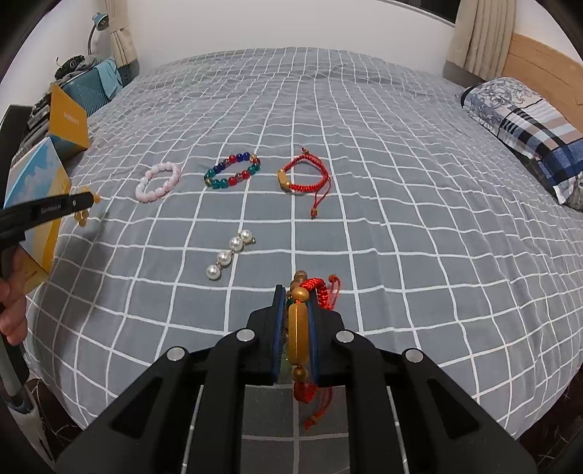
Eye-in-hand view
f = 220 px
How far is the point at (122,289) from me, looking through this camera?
~15.9cm.
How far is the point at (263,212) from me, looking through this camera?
~21.8cm.
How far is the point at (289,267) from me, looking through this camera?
~18.1cm.
